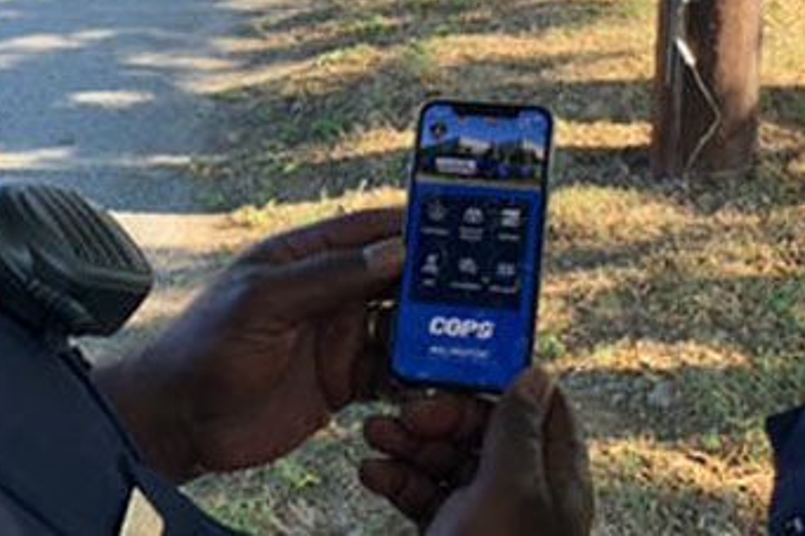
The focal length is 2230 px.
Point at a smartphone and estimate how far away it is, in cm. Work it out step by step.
Pixel: (473, 246)
Edges: (454, 388), (489, 105)
Size in pixels = √((489 − 454)² + (388 − 105)²) = 285 px
Actual size ≈ 13.2 cm
Distance = focal length × actual size ÷ size in pixels = 2230 × 13.2 ÷ 285 = 103.3 cm
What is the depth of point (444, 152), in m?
1.06
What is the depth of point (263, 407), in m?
1.04
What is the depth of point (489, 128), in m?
1.06
